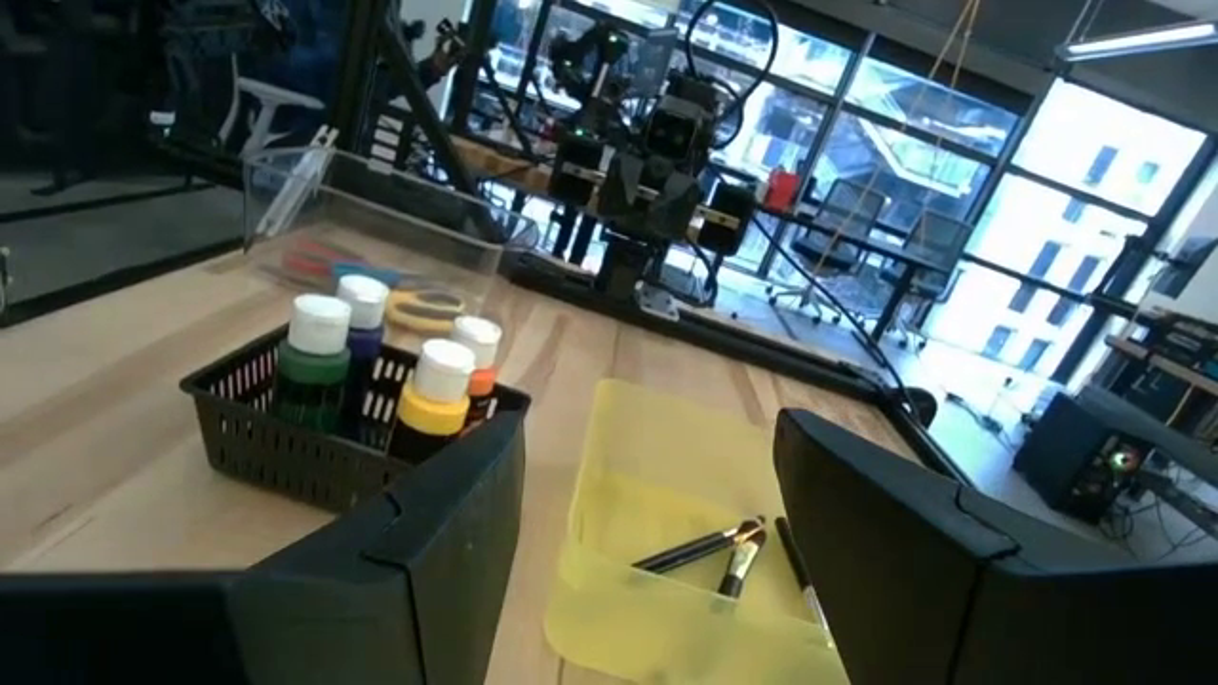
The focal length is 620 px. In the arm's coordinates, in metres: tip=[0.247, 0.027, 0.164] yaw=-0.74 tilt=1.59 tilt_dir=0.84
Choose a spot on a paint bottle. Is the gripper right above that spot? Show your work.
Paint bottle: pixel (432, 406)
Where the gripper would land: below the image
Error right in the image ≈ -0.069 m
Error up in the image ≈ 0.173 m
Image right, in the arm's axes = (cos(yaw), sin(yaw)) = (cos(-0.74), sin(-0.74)) = (0.738, -0.674)
Image up, in the arm's axes = (-sin(yaw), cos(yaw)) = (0.674, 0.738)
Move = error right × image right + error up × image up = -0.069 × (0.738, -0.674) + 0.173 × (0.674, 0.738) = (0.066, 0.174) m
Goal = tip + move = (0.247, 0.027) + (0.066, 0.174) = (0.313, 0.201) m
Length of the move = √(0.066² + 0.174²) = 0.186 m
Lined up (within 0.02 m)? 0.186 ≥ 0.02, so no
